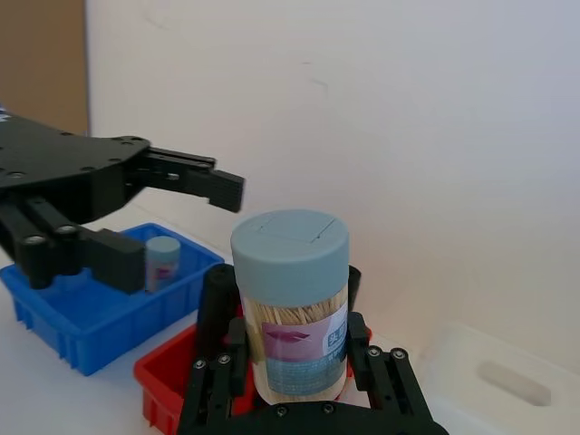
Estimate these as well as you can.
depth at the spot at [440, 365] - 0.44 meters
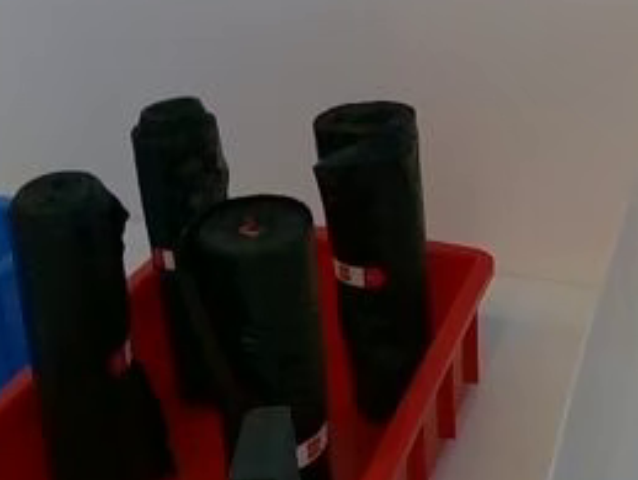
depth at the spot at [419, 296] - 0.47 meters
